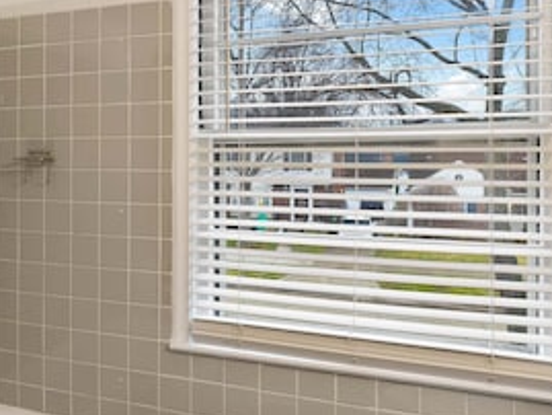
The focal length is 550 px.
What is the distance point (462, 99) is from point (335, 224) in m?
0.52

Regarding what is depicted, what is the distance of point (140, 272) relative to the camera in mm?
1879

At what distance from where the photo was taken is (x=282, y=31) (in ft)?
5.99

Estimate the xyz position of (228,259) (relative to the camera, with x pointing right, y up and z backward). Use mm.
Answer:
(-177, -174, -1894)

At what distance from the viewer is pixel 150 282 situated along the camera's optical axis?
6.14 ft

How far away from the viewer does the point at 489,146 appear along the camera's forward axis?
68.2 inches

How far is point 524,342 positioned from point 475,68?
0.78 metres

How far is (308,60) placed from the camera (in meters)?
1.82

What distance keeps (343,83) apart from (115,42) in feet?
2.57

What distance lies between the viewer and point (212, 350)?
1.85 meters

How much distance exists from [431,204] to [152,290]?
926 millimetres

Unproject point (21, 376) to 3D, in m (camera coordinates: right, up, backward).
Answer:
(-0.98, -0.65, -1.98)

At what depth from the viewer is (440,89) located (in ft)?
5.75

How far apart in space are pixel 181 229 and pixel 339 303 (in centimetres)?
55

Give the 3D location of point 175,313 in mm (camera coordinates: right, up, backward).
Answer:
(-355, -356, -1862)

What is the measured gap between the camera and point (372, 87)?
1763 mm

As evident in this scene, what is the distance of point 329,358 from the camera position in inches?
71.9

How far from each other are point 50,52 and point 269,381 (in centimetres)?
138
